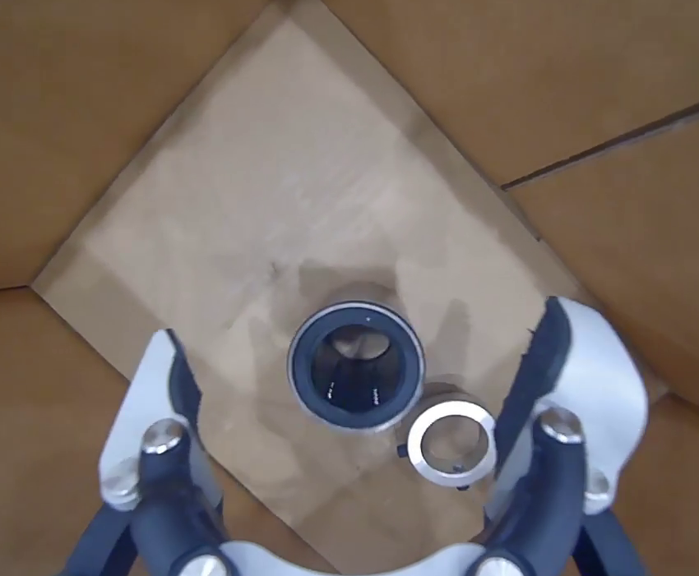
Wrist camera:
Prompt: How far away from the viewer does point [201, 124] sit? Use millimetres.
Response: 203

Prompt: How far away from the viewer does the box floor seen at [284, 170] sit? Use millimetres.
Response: 203

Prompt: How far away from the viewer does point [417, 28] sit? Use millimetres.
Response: 140

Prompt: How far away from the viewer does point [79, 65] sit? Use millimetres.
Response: 146

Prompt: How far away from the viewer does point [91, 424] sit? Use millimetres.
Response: 186

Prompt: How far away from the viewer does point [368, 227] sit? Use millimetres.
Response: 204

